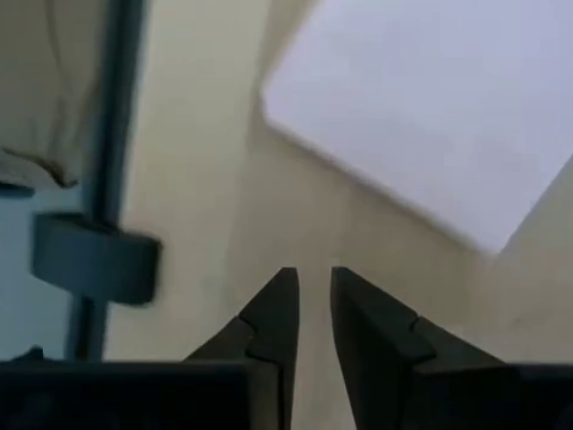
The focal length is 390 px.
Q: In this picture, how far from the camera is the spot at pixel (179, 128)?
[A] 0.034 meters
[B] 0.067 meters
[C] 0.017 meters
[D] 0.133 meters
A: [D] 0.133 meters
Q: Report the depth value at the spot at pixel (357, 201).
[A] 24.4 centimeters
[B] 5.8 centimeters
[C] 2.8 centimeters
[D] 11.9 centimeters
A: [D] 11.9 centimeters
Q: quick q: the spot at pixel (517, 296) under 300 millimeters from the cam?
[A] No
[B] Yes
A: [B] Yes
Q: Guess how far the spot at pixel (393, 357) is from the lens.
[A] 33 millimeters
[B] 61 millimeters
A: [B] 61 millimeters
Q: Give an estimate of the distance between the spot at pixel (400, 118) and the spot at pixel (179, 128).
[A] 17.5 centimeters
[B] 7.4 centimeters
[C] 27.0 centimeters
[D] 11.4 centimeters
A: [B] 7.4 centimeters
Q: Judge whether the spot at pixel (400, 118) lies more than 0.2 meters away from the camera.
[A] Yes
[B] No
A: [B] No
